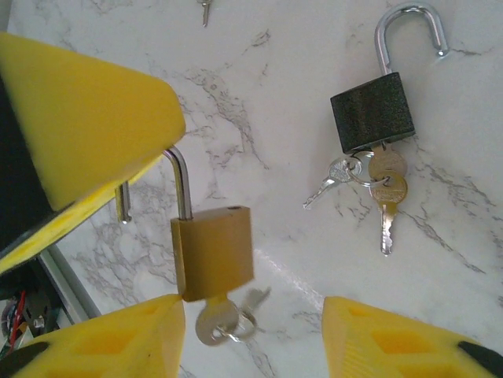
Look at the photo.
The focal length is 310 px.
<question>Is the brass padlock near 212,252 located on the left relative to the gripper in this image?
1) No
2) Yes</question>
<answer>2</answer>
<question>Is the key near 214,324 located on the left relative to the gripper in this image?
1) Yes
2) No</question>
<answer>1</answer>
